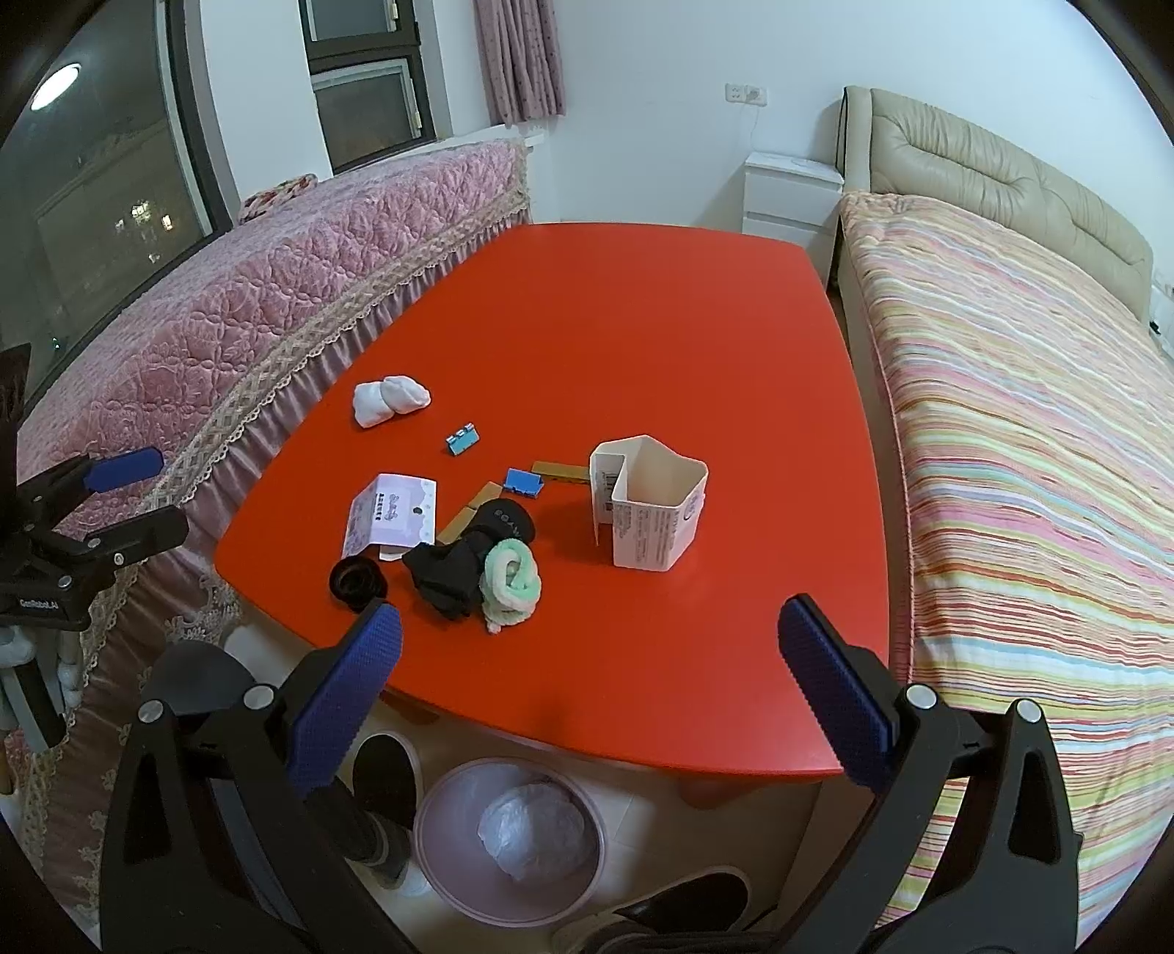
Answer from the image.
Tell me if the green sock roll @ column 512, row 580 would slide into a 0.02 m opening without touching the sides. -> No.
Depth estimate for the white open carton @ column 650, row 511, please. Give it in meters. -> 0.225 m.
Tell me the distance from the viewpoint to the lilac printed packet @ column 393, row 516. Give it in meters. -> 0.291 m.
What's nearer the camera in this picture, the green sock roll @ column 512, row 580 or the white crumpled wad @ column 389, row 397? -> The green sock roll.
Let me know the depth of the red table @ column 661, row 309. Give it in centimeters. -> 47.5 cm.
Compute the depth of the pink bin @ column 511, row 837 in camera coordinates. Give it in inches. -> 18.7 in.
